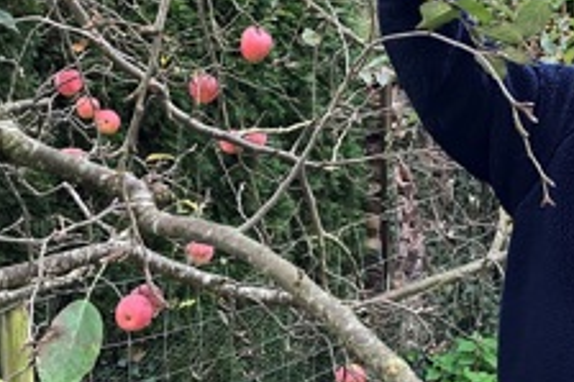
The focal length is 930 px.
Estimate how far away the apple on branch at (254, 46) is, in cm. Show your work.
Endpoints: (254, 25), (254, 63)
Real span ~ 8.6 cm
Span in the image = 63 - 25 = 38 px
Depth = focal length * real span / span in the image = 930 * 8.6 / 38 = 210.5 cm
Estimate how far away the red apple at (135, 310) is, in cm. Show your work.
Endpoints: (136, 289), (136, 332)
Real span ~ 7.2 cm
Span in the image = 332 - 289 = 43 px
Depth = focal length * real span / span in the image = 930 * 7.2 / 43 = 155.7 cm
